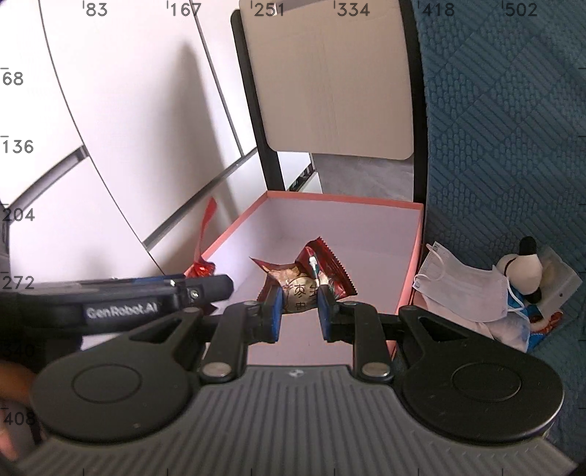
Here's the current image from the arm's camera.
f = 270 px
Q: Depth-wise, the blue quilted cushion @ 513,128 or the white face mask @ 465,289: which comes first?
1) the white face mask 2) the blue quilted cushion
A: 2) the blue quilted cushion
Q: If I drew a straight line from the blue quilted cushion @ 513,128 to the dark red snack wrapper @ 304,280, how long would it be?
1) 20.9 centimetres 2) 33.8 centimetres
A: 2) 33.8 centimetres
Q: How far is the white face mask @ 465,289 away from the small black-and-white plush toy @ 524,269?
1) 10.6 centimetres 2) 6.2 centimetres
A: 1) 10.6 centimetres
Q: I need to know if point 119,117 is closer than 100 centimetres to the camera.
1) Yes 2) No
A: 1) Yes
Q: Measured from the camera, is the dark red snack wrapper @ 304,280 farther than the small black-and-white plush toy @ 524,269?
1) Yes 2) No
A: 2) No
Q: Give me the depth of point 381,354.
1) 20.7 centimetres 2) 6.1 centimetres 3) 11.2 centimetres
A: 2) 6.1 centimetres
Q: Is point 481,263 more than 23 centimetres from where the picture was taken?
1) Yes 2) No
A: 1) Yes
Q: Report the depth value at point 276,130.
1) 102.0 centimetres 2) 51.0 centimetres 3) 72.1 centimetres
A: 2) 51.0 centimetres
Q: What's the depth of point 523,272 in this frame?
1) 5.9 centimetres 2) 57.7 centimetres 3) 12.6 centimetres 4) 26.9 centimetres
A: 4) 26.9 centimetres
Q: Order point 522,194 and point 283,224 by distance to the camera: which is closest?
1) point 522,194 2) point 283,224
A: 1) point 522,194
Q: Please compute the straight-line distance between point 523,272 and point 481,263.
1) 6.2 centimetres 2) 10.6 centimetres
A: 2) 10.6 centimetres
